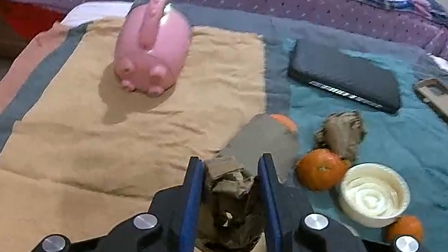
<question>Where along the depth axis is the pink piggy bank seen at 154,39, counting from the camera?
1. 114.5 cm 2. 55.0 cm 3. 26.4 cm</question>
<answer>3</answer>
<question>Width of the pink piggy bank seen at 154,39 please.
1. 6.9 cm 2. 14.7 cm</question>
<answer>1</answer>
